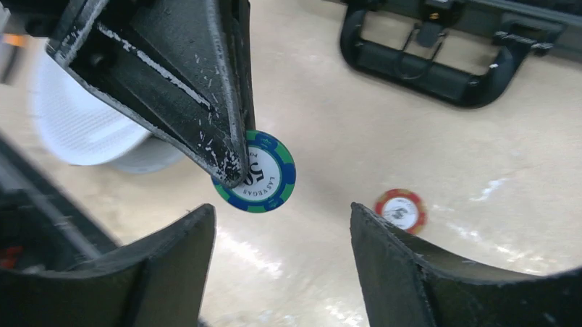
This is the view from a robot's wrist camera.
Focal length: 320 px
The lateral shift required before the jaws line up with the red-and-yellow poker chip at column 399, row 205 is nine centimetres right.
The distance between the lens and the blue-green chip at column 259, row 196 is fourteen centimetres.
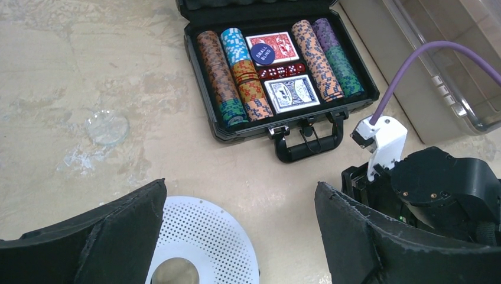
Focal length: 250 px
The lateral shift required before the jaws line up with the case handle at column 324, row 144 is thirteen centimetres right.
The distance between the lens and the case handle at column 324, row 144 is forty-five centimetres.
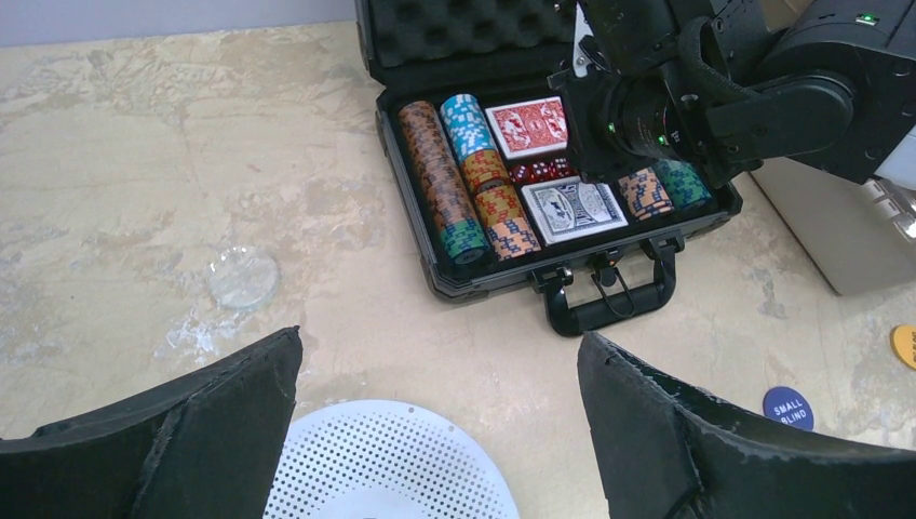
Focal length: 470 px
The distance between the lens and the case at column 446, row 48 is forty-six centimetres.
